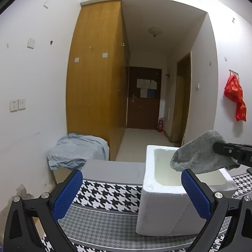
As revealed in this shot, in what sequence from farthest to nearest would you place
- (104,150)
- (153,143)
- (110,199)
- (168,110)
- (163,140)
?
1. (168,110)
2. (163,140)
3. (153,143)
4. (104,150)
5. (110,199)

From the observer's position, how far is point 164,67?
3.439m

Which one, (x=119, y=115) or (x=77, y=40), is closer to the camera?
(x=77, y=40)

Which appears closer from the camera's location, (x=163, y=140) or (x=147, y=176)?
(x=147, y=176)

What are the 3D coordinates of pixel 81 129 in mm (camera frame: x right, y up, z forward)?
(-569, -42, 1439)

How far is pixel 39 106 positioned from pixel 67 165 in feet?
2.022

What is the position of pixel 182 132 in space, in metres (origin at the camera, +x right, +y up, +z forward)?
(1.191, -0.115, 2.313)

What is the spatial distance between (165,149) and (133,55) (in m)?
3.969

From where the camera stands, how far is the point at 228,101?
1.072 metres

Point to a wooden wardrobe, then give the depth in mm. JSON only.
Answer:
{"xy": [94, 81], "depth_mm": 1281}

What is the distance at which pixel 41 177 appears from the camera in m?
0.878

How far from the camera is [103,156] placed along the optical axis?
1.308 metres

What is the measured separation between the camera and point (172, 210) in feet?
0.470

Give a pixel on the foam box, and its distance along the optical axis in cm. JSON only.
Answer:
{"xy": [161, 203], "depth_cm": 14.4}

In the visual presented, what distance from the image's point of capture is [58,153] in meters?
1.025

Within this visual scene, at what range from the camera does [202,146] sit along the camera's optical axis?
176 millimetres

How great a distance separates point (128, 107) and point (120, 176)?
11.548 ft

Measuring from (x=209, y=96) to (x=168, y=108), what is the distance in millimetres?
1998

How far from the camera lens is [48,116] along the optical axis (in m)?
1.050
